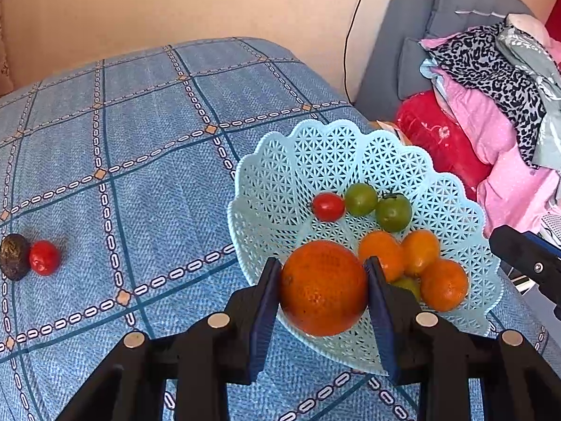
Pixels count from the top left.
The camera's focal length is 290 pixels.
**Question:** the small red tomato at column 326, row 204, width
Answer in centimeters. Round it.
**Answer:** 3 cm

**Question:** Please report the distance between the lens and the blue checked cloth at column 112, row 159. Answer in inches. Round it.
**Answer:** 9 in

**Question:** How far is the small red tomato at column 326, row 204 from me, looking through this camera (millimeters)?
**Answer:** 233 mm

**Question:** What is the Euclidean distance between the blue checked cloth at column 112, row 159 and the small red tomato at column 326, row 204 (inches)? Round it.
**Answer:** 9 in

